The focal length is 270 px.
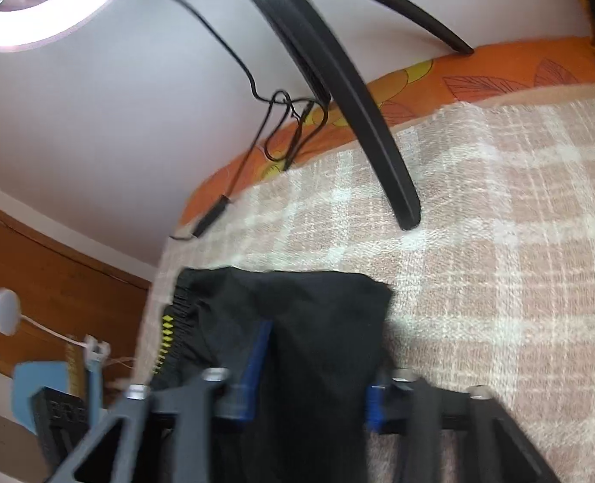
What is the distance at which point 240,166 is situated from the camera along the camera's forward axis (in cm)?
34.4

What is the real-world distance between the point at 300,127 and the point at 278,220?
115 millimetres

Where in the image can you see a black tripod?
(344,85)

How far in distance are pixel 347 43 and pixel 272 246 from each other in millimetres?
176

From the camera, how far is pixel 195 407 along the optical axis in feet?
0.20

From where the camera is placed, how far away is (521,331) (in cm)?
6.2

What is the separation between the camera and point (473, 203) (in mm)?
93

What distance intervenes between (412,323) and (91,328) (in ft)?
5.02

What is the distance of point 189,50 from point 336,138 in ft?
0.59

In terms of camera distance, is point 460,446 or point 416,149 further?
point 416,149

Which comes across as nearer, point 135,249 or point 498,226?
point 498,226

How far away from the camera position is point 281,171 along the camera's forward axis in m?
0.23

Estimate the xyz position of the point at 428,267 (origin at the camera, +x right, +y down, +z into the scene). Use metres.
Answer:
(0.054, 0.010, 0.099)

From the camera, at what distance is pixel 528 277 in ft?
0.22

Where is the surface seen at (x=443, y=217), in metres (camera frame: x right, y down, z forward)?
(0.064, -0.011, 0.103)

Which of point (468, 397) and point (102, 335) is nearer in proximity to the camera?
point (468, 397)

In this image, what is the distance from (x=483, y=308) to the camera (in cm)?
7.5

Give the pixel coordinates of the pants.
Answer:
(310, 344)

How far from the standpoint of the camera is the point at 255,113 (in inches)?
10.85
